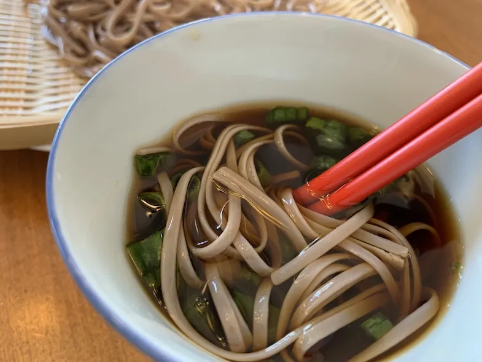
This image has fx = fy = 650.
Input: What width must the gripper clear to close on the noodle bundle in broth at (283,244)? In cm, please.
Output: 8.0
